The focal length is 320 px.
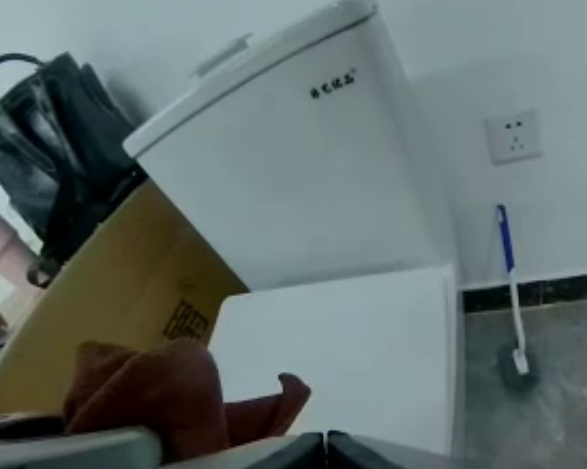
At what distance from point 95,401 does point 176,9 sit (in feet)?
1.917

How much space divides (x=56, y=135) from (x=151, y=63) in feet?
0.704

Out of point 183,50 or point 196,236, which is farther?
point 196,236

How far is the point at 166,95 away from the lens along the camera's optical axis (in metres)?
0.604

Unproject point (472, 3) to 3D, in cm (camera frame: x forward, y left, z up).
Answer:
(35.5, -22.9, 32.0)

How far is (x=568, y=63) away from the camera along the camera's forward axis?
34.5 centimetres

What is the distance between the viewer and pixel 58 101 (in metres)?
0.497

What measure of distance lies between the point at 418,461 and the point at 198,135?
383mm

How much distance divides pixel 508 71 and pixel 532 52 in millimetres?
44

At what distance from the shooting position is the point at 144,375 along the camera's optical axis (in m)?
0.142

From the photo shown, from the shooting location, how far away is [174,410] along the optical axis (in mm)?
138

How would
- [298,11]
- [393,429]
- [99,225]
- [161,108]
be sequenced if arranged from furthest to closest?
[161,108]
[99,225]
[298,11]
[393,429]

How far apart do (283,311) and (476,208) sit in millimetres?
402

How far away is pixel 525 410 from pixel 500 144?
0.515 meters

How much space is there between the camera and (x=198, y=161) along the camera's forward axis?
1.333 ft

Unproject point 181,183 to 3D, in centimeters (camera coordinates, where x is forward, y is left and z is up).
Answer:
(44.4, 15.6, 7.2)

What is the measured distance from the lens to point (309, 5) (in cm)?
43.0

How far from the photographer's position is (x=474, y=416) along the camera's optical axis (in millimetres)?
539

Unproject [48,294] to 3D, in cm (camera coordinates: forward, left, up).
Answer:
(39.4, 34.2, -7.4)

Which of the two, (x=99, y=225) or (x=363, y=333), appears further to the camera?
(x=99, y=225)

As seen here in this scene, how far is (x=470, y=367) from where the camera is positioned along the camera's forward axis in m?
0.623

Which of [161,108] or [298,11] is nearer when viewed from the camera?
[298,11]

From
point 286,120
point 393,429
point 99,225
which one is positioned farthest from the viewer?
point 99,225
